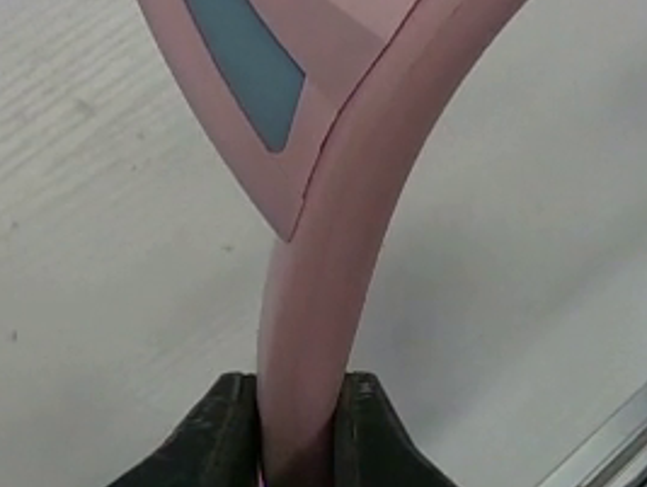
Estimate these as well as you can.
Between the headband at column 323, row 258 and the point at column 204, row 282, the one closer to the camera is the headband at column 323, row 258.
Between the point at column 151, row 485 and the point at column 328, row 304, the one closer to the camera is the point at column 151, row 485.
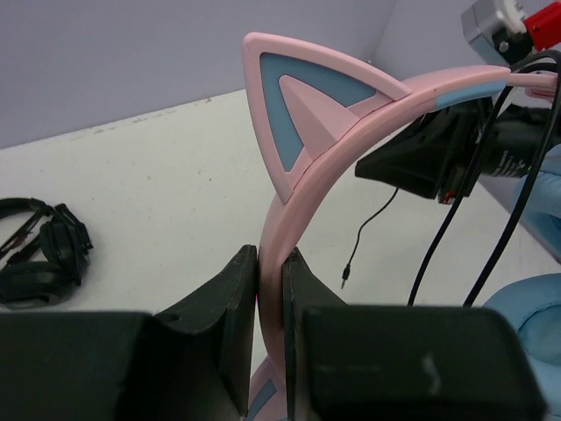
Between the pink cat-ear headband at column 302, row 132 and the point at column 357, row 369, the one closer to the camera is the point at column 357, row 369.
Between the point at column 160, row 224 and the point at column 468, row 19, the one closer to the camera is the point at column 468, row 19.
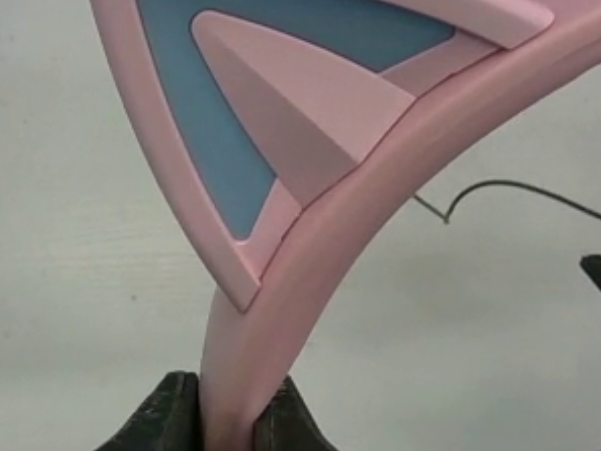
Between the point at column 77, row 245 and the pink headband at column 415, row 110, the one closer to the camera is the pink headband at column 415, row 110.
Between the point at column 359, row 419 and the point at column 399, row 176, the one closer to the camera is the point at column 399, row 176.
